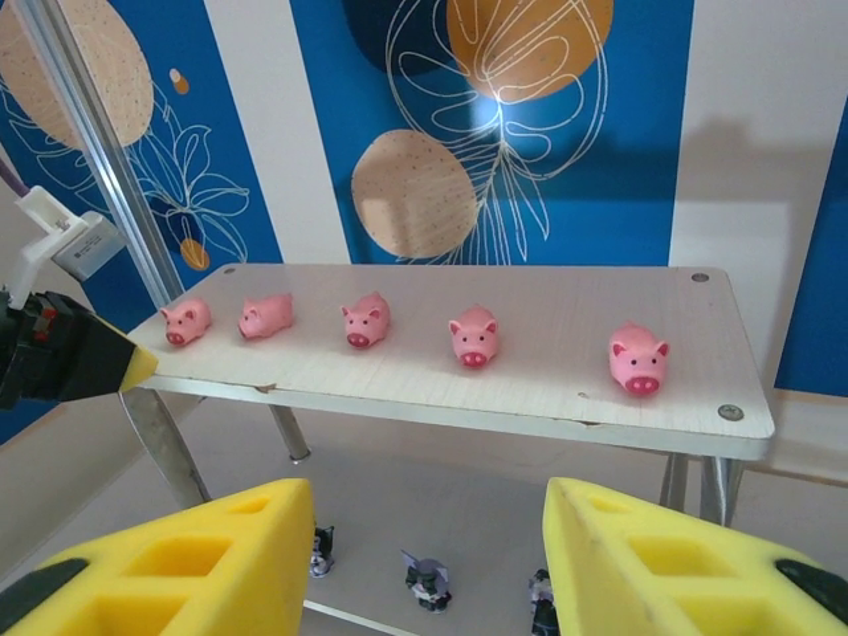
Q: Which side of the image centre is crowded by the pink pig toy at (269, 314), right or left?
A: left
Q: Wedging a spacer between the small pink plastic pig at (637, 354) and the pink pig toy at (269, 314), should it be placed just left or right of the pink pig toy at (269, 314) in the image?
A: right
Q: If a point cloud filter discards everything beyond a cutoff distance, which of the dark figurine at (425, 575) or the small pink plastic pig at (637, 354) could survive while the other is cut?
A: the small pink plastic pig
